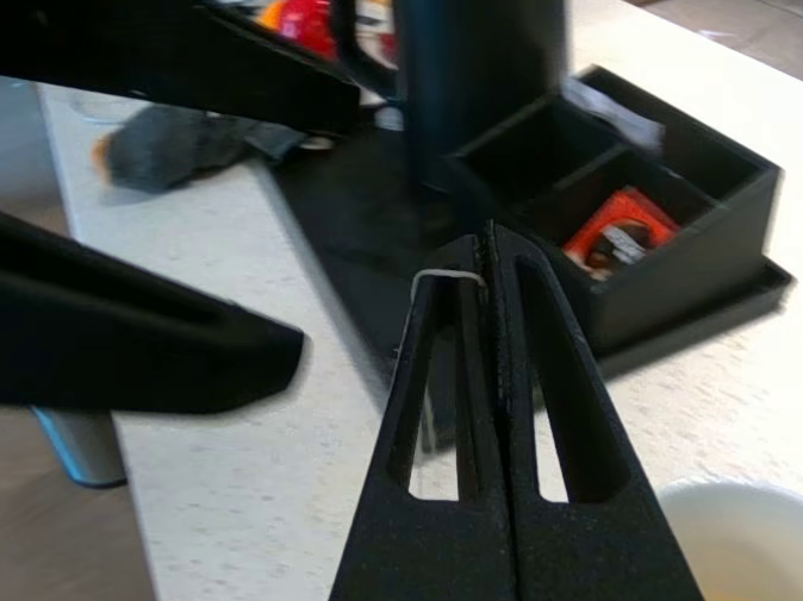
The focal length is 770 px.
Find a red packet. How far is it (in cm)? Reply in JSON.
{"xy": [627, 229], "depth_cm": 43.8}
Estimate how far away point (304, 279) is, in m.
0.528
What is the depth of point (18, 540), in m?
1.393
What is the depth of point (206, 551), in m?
0.373
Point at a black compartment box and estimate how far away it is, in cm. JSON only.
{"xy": [707, 187], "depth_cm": 43.2}
